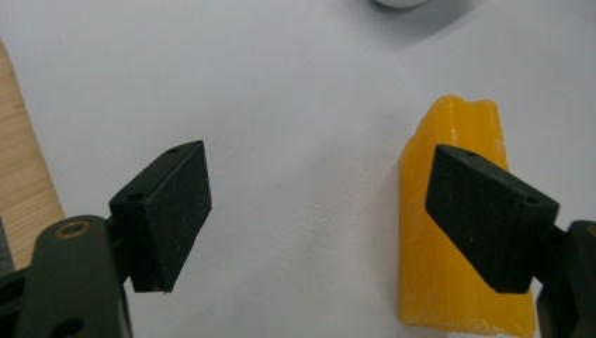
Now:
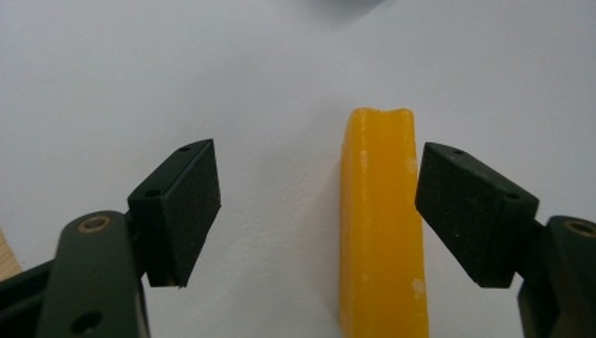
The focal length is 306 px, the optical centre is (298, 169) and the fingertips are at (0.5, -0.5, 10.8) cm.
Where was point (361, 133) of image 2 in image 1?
[450, 115]
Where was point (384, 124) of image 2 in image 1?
[469, 111]
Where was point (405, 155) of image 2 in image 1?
[493, 137]
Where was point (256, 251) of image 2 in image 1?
[314, 236]
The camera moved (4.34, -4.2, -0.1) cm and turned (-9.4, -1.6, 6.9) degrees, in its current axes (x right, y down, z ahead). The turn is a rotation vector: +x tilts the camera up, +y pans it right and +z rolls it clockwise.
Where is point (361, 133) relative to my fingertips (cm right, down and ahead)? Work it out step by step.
Match in image 1: (450, 115)
Lens distortion: small
With the camera's turn undone = (450, 115) rotated by (9.4, 1.6, -6.9) degrees = (457, 40)
Disparity in x = 457 - 361 = 96 px
Pixels from centre = 457 - 298 = 159 px
Depth = (focal length * move right - pixels from centre * move ahead) / disparity = (306 * 4.34 - 159 * (-0.1)) / 96 = (1328.04 - (-15.9)) / 96 = 1343.94 / 96 = 14.0 cm
Right of the camera = (x - centre x) * depth / focal length = (361 - 298) * 14.0 / 306 = 2.9 cm
Down from the camera = (y - centre y) * depth / focal length = (133 - 169) * 14.0 / 306 = -1.6 cm
From the fingertips = (right, down, depth) - fingertips = (2.9, -1.6, 14.0) - (0.5, -0.5, 10.8) = (2.4, -1.1, 3.2) cm
Between the fingers? no
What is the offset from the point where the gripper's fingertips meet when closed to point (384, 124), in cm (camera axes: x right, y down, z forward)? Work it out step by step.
Match in image 1: (469, 111)
Lens distortion: small
With the camera's turn undone = (469, 111) rotated by (9.4, 1.6, -6.9) degrees = (478, 33)
Disparity in x = 478 - 384 = 94 px
Pixels from centre = 478 - 298 = 180 px
Depth = (focal length * move right - pixels from centre * move ahead) / disparity = (306 * 4.34 - 180 * (-0.1)) / 94 = (1328.04 - (-18)) / 94 = 1346.04 / 94 = 14.3 cm
Right of the camera = (x - centre x) * depth / focal length = (384 - 298) * 14.3 / 306 = 4.0 cm
Down from the camera = (y - centre y) * depth / focal length = (124 - 169) * 14.3 / 306 = -2.1 cm
From the fingertips = (right, down, depth) - fingertips = (4.0, -2.1, 14.3) - (0.5, -0.5, 10.8) = (3.5, -1.6, 3.5) cm
Between the fingers? no
